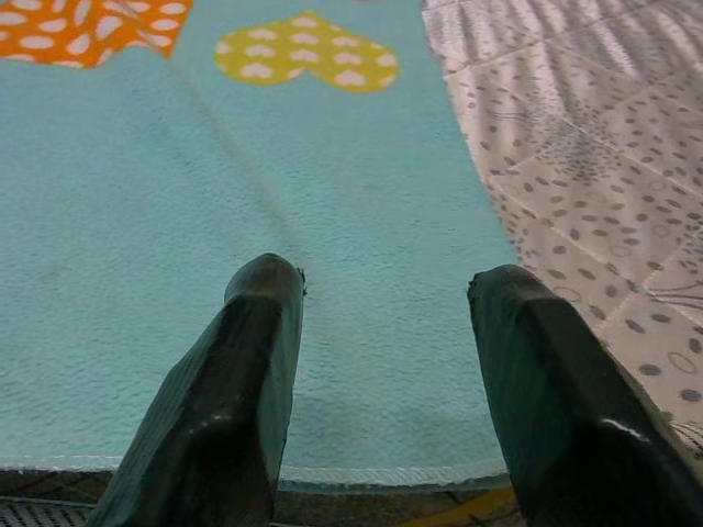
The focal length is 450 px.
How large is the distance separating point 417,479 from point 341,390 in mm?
40

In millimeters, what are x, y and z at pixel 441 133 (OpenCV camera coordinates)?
(56, -79, 278)

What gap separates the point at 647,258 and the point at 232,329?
9.40 inches

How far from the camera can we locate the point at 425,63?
13.31 inches

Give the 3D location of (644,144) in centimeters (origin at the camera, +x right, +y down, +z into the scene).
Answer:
(20.0, -7.9, 30.4)

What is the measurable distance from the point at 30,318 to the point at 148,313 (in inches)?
1.58

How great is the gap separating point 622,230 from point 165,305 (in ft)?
0.774

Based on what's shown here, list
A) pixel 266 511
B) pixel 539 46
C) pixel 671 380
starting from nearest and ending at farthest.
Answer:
1. pixel 266 511
2. pixel 671 380
3. pixel 539 46

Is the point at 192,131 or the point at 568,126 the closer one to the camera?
the point at 192,131

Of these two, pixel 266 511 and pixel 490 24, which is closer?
pixel 266 511

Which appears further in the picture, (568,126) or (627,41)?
(627,41)

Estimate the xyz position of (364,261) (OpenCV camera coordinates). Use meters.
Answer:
(0.006, 0.001, 0.202)

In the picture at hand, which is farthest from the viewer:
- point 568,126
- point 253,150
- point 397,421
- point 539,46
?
point 539,46

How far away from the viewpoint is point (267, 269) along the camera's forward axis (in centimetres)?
9.4

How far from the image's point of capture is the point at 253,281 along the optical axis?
8.5cm

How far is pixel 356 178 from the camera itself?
0.780 ft

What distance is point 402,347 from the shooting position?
0.584 ft

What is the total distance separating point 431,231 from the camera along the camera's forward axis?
0.222 meters

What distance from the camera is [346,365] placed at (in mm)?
170

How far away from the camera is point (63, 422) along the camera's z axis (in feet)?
0.485

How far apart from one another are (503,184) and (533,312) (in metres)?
0.202

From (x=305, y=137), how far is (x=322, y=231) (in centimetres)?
7.3

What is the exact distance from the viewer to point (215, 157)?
228 mm
